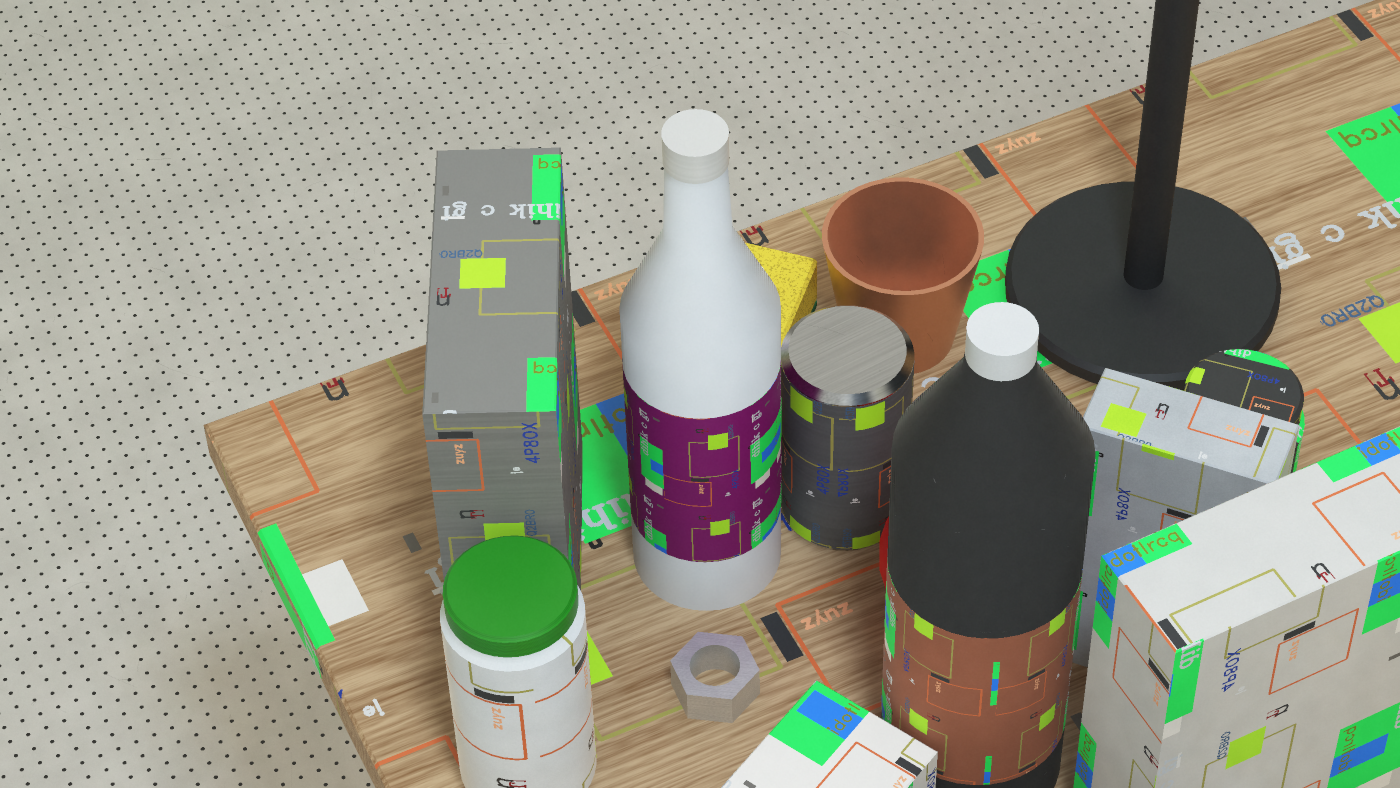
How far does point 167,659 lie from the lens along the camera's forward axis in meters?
2.472

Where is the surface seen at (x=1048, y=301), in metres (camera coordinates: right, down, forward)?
(0.189, -0.050, 1.757)

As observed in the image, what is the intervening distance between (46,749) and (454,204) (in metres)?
1.035

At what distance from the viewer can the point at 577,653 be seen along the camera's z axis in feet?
4.869

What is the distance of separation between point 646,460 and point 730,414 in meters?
0.061

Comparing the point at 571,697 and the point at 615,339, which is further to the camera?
the point at 615,339

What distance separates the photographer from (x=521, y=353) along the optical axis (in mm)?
1459

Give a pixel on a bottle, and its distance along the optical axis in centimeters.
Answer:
(987,560), 139.3 centimeters

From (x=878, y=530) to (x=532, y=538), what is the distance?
236 mm

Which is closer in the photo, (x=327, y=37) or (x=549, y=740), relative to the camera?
(x=549, y=740)

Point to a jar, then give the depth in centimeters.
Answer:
(518,666), 146.3 centimeters

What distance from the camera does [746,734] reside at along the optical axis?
1.592m

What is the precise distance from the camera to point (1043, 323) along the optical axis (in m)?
1.746

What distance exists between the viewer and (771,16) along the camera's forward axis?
2.929 meters

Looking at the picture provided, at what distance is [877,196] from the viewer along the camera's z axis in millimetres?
1733

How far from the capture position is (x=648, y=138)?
111.40 inches

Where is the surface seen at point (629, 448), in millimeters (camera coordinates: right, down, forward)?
(-34, 27, 1587)

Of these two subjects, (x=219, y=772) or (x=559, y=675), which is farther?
(x=219, y=772)

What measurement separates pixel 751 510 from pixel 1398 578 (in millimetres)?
334
